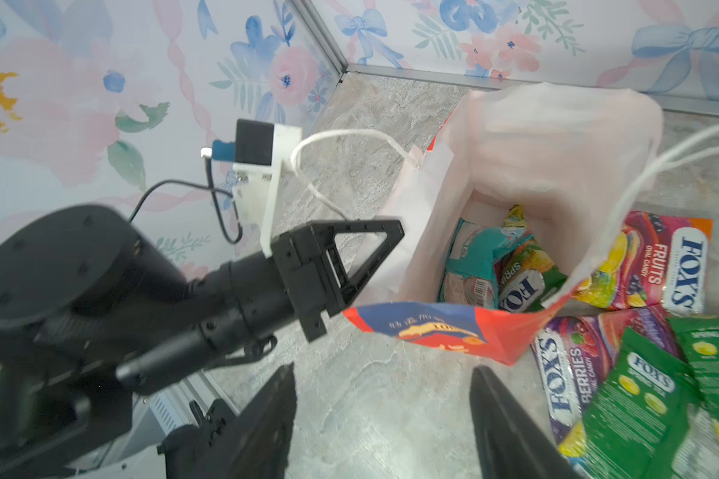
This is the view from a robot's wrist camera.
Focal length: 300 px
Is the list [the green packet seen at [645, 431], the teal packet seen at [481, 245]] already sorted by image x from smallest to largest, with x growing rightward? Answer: no
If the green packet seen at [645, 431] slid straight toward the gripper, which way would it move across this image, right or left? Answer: left
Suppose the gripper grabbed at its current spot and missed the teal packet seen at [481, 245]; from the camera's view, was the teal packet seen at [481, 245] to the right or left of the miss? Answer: right
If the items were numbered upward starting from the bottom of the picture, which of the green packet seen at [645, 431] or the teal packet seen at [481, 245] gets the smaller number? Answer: the green packet
